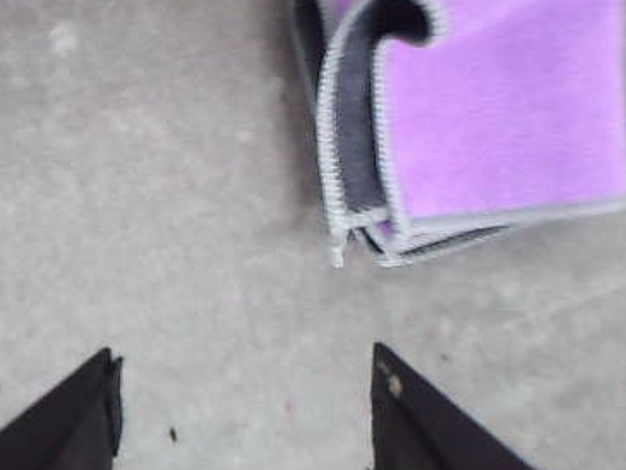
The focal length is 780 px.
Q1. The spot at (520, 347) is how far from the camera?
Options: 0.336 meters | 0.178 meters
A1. 0.336 meters

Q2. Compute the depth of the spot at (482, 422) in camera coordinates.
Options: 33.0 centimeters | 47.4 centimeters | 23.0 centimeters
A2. 33.0 centimeters

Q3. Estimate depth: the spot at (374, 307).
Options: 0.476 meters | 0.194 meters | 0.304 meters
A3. 0.304 meters

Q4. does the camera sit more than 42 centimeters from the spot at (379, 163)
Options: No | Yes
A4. No

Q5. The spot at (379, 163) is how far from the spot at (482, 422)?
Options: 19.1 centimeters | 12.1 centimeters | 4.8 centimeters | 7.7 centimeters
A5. 12.1 centimeters

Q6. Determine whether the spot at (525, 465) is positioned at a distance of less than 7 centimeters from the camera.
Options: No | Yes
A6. No

